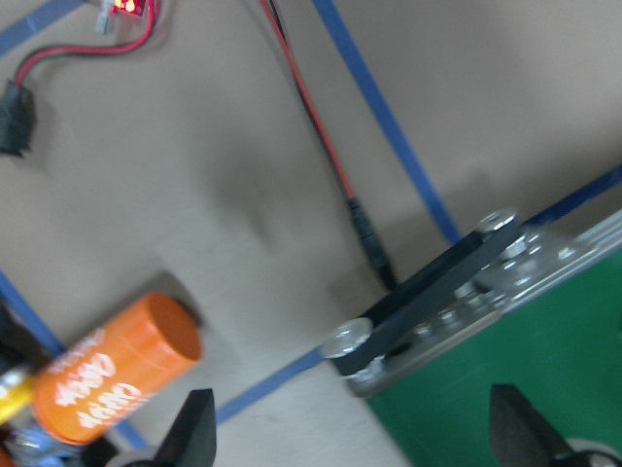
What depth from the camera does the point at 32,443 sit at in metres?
0.250

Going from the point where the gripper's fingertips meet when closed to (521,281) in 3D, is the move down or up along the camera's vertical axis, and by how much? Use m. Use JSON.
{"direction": "up", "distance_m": 0.035}

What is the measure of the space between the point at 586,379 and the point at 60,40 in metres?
0.318

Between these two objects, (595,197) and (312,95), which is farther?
(595,197)

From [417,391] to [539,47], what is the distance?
20.6 cm

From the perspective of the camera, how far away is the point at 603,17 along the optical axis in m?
0.260

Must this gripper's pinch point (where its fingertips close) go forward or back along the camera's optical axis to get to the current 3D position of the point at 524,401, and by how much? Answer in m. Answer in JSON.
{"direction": "back", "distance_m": 0.030}

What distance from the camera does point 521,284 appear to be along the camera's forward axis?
219 millimetres

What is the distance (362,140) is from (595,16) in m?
0.153

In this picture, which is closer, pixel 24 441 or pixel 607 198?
pixel 24 441

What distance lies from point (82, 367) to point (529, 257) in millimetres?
238

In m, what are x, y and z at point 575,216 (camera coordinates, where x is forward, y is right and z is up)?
(0.278, 0.162, 0.012)

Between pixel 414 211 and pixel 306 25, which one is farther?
pixel 414 211

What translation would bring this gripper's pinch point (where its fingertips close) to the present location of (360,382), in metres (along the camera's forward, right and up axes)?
(0.055, 0.010, -0.013)

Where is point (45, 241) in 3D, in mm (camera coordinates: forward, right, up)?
(257, -153, -4)

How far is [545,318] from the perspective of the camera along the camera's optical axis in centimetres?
21.1

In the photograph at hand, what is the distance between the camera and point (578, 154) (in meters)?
0.273

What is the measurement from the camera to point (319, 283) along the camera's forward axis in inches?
10.76

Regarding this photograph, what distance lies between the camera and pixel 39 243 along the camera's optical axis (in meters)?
0.257

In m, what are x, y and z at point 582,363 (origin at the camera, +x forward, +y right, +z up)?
(0.216, 0.129, -0.062)

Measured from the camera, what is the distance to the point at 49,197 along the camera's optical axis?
252mm

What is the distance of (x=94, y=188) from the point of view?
254 mm

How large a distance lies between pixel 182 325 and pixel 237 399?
0.213 feet

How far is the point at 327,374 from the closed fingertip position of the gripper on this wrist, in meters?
0.127

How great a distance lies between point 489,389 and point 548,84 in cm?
17.8
